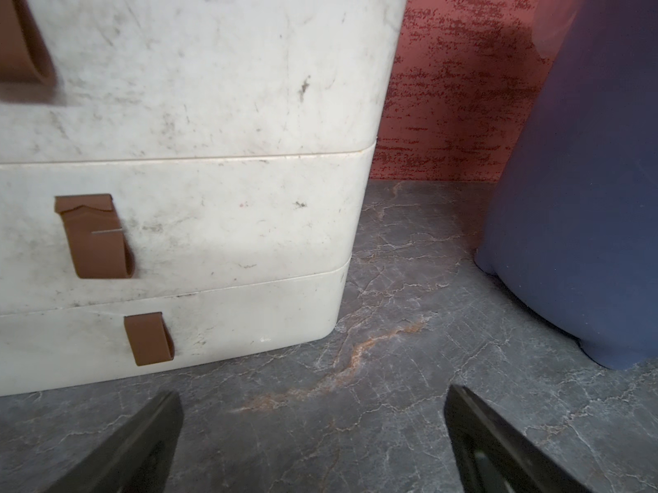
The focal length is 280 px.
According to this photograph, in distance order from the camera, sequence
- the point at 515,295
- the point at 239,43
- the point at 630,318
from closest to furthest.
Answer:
the point at 239,43 → the point at 630,318 → the point at 515,295

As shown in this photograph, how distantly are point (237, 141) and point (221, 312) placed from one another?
0.352ft

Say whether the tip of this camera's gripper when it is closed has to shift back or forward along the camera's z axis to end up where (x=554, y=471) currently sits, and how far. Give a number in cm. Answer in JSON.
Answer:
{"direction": "back", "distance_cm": 3.2}

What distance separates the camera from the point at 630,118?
0.176m

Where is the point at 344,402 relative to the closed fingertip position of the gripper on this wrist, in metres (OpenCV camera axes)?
(0.015, 0.054, 0.102)

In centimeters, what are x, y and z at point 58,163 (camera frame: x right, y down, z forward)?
(-10.3, -3.0, 9.9)

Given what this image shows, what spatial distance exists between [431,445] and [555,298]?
0.519 ft

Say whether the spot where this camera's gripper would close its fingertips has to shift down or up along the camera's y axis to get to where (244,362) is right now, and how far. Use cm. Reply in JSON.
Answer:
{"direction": "down", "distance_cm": 3.3}

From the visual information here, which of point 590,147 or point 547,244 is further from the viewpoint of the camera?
point 547,244

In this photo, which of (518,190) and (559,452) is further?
(518,190)

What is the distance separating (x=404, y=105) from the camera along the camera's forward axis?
1.312 feet

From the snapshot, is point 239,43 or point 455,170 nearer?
point 239,43

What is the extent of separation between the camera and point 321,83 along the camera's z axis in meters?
0.112

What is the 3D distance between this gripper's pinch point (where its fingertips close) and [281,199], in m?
0.086

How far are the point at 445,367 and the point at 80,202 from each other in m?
0.253

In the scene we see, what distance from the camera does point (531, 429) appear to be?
202 mm

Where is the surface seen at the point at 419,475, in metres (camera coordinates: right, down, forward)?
(0.055, 0.131, 0.174)

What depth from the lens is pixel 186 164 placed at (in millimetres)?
114

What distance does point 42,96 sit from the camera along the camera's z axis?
0.285 ft

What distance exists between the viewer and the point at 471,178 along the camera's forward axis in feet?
1.600

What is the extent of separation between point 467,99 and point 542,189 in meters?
0.243

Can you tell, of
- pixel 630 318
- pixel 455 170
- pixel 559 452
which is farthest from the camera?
pixel 455 170

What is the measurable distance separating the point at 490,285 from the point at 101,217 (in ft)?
1.084

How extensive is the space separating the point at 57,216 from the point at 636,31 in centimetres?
31.3

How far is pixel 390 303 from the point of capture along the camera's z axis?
0.266m

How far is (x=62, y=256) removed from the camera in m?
0.122

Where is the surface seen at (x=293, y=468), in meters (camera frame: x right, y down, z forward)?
(-0.022, 0.125, 0.166)
